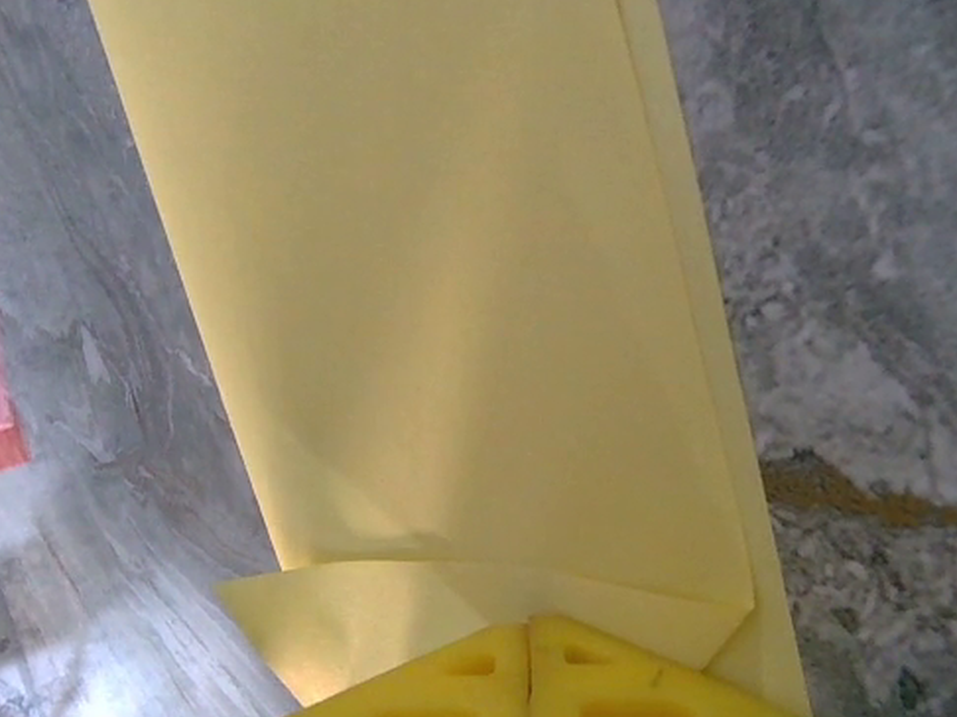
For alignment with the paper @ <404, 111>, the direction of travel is left.
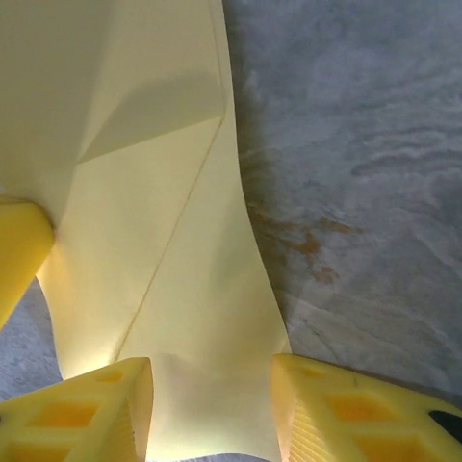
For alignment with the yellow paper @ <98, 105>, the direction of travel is left.
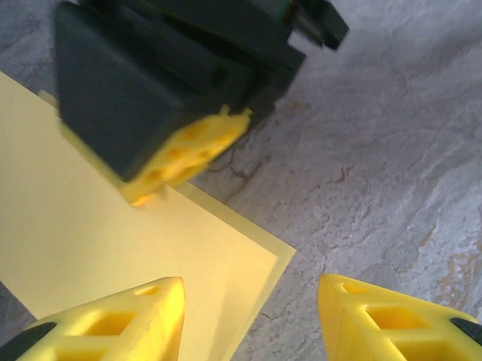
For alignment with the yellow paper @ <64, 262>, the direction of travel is left.
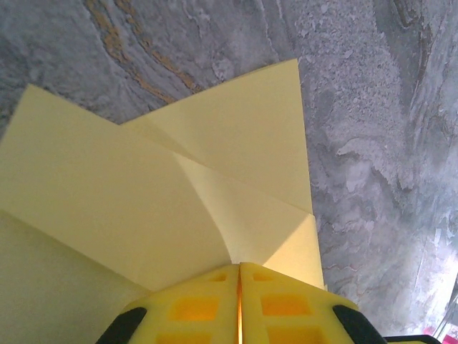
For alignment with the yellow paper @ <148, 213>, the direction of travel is left.
